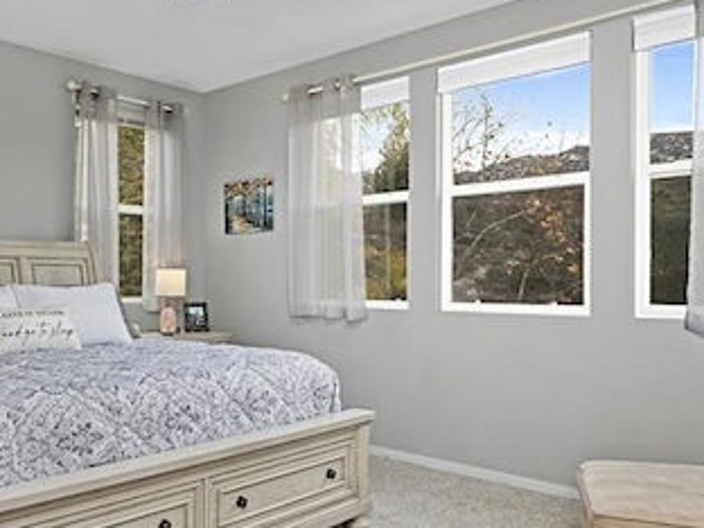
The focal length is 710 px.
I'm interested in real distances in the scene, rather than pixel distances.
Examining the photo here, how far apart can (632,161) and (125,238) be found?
3326 millimetres

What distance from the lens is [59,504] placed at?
1991mm

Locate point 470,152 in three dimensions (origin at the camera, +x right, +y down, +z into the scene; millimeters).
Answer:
(680, -664, 4409)

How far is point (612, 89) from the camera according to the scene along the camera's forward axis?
3.78m

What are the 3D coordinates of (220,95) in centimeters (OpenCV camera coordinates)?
(-106, -132, 552)

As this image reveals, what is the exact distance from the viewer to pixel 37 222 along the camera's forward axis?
4437mm

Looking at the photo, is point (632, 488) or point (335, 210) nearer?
point (632, 488)

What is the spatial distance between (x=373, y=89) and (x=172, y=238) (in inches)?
71.7

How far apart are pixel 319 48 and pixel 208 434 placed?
3.01 metres

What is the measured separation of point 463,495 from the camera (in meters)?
3.76

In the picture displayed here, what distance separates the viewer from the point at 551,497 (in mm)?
3811

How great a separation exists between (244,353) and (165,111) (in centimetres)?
271

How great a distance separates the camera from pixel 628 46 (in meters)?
3.73

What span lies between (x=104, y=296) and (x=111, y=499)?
1.80 meters

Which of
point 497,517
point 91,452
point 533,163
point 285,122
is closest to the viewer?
point 91,452

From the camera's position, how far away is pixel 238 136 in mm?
5375

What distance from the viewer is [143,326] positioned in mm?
5108

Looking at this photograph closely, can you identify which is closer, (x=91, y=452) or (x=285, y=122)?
(x=91, y=452)

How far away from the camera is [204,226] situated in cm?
562

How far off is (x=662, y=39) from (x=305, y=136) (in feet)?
7.05

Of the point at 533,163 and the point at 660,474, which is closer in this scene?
the point at 660,474

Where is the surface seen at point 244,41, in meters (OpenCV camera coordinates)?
(-0.71, -1.42, 4.53)

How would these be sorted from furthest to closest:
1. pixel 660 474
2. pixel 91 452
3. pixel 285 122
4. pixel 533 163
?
pixel 285 122 → pixel 533 163 → pixel 660 474 → pixel 91 452
